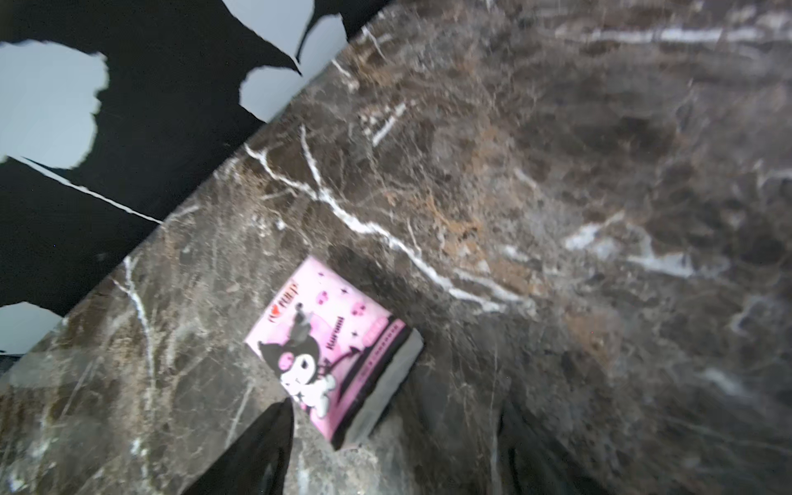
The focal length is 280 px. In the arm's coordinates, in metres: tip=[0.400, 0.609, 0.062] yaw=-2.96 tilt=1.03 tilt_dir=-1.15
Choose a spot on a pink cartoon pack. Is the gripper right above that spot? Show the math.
Pink cartoon pack: pixel (339, 351)
Where the gripper would land: (422, 415)
Gap right in the picture ~ -0.027 m
Gap up in the picture ~ 0.022 m
Picture right, in the arm's axes = (cos(yaw), sin(yaw)) = (cos(-2.96), sin(-2.96)) = (-0.984, -0.181)
Picture up, in the arm's axes = (-sin(yaw), cos(yaw)) = (0.181, -0.984)
Move = gap right * picture right + gap up * picture up = -0.027 * (-0.984, -0.181) + 0.022 * (0.181, -0.984) = (0.031, -0.017) m
New position = tip + move = (0.400, 0.609) + (0.031, -0.017) = (0.431, 0.592) m
Length of the move = sqrt(0.031**2 + (-0.017)**2) = 0.035 m
Lined up (within 0.02 m)? 0.035 >= 0.02, so no
